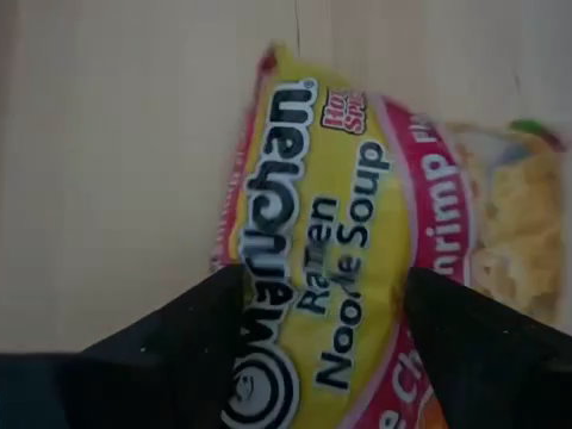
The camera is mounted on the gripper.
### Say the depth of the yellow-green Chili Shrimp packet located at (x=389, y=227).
10.1 cm

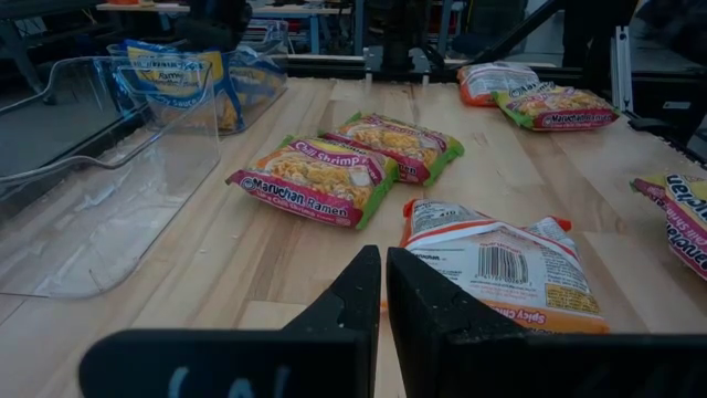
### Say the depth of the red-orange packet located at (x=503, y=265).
22.8 cm

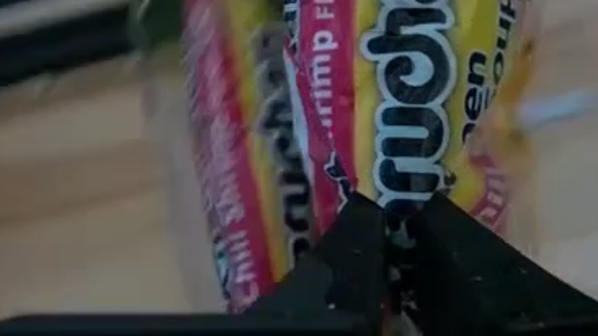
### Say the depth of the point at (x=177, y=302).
22.9 cm

